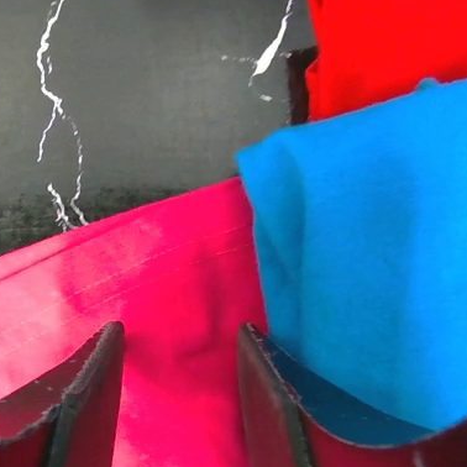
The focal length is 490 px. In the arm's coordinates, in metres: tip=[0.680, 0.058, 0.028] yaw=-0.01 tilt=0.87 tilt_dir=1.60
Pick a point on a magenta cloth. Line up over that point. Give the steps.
Magenta cloth: pixel (167, 268)
Spot straight below the gripper: (178, 333)
Offset right in the image ≈ -0.003 m
Offset up in the image ≈ 0.020 m
Image right, in the arm's axes = (cos(yaw), sin(yaw)) = (cos(-0.01), sin(-0.01)) = (1.000, -0.010)
Image up, in the arm's axes = (-sin(yaw), cos(yaw)) = (0.010, 1.000)
Move = offset right · image right + offset up · image up = -0.003 · (1.000, -0.010) + 0.020 · (0.010, 1.000) = (-0.003, 0.020) m
Goal = tip + move = (0.680, 0.058) + (-0.003, 0.020) = (0.677, 0.078) m
Distance to move = √((-0.003)² + 0.020²) = 0.02022 m
Lined up before the move (within 0.02 m)? 0.02022 ≥ 0.02, so no
